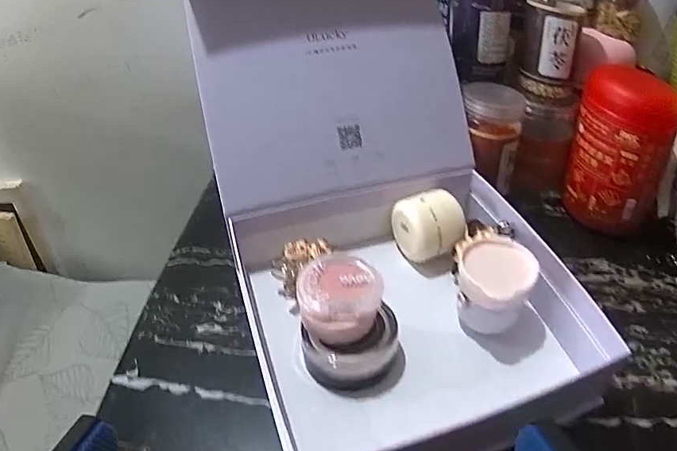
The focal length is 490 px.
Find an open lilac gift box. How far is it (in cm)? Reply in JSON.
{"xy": [542, 402], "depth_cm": 25.8}
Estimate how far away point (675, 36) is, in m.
0.39
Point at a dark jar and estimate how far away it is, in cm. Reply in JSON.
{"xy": [353, 368], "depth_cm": 31.1}
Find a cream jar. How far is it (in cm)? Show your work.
Pixel: (424, 225)
Endpoints: (418, 193), (440, 258)
Apparent span = √((440 − 418)² + (258 − 193)²) = 69 px
Real span ≈ 5.6 cm
Depth = focal length × real span / apparent span = 490 × 5.6 / 69 = 39.8 cm
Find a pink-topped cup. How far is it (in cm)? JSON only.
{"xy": [496, 275], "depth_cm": 32.2}
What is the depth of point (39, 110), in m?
0.65
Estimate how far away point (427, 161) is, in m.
0.41
